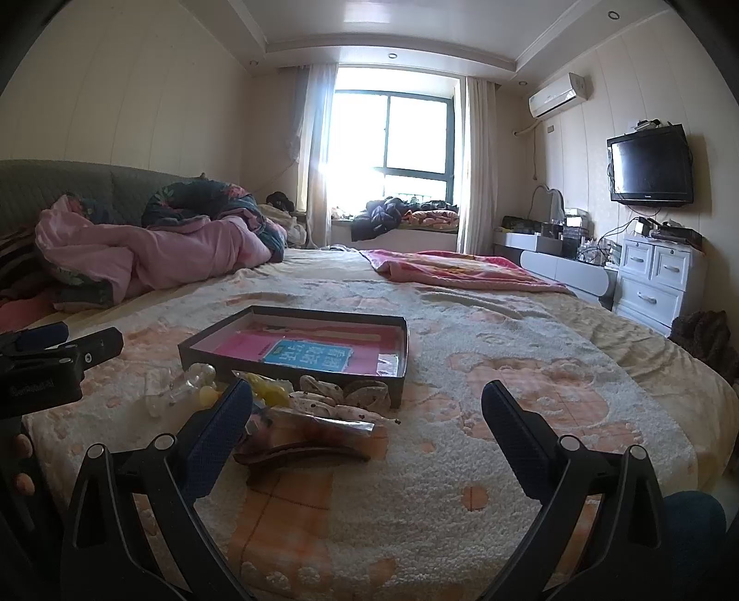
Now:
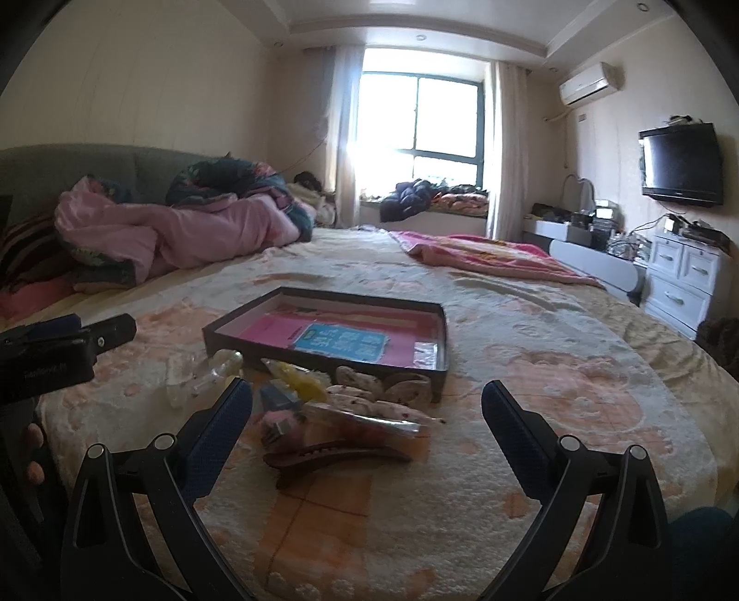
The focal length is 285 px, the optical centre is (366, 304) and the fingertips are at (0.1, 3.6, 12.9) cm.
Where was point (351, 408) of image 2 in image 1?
[311, 411]
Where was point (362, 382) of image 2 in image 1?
[324, 389]
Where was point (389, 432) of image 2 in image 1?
[346, 432]
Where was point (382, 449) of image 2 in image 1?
[341, 447]
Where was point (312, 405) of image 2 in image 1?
[277, 410]
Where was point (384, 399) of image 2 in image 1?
[344, 404]
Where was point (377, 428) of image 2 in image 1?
[335, 428]
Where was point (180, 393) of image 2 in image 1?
[158, 403]
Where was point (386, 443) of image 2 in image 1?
[345, 442]
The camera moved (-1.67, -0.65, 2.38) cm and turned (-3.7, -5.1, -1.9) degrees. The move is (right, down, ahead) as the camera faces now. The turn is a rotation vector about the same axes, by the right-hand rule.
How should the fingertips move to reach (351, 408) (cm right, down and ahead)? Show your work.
Same point in image 1: (311, 411)
Lens distortion: too large to triangulate
Depth by eye ~ 20.9 cm
Right of the camera ~ -1.2 cm
Down from the camera ~ 8.1 cm
From the fingertips = (right, down, depth) - fingertips = (-1.2, 8.1, 20.9) - (0.1, 3.6, 12.9) = (-1.3, 4.5, 8.0) cm
Would the fingertips close on that exact spot? no
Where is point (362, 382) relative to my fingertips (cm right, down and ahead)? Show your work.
Same point in image 1: (324, 389)
Lens distortion: too large to triangulate
Depth by eye ~ 25.1 cm
Right of the camera ~ -0.3 cm
Down from the camera ~ 7.1 cm
From the fingertips = (right, down, depth) - fingertips = (-0.3, 7.1, 25.1) - (0.1, 3.6, 12.9) = (-0.4, 3.5, 12.2) cm
Would the fingertips close on that exact spot? no
